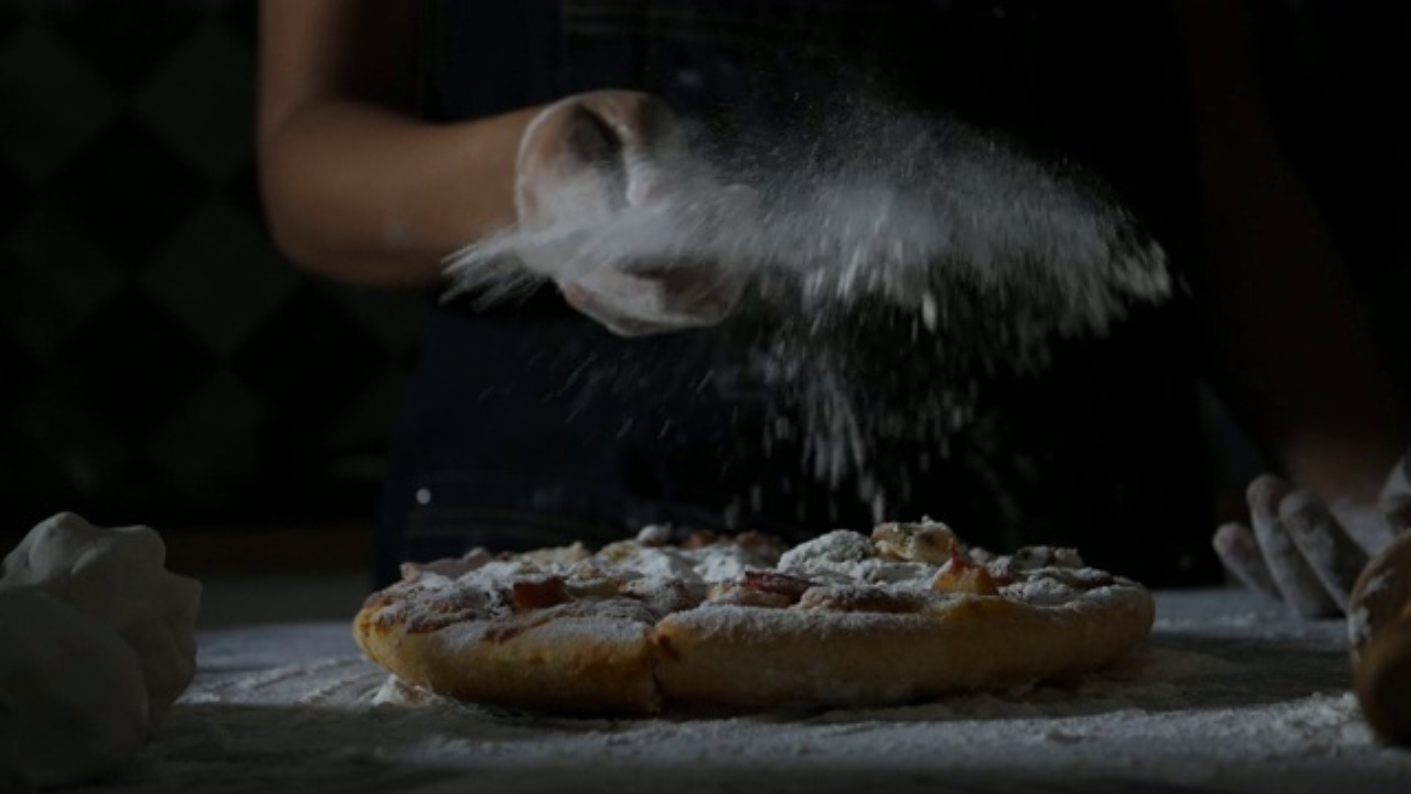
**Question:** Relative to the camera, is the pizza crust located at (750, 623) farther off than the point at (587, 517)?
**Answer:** No

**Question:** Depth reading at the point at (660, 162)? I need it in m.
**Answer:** 1.34

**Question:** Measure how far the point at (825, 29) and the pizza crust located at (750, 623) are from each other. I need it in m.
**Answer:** 0.54

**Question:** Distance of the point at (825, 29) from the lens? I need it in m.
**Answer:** 1.54

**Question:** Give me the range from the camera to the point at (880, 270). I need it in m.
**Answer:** 1.41

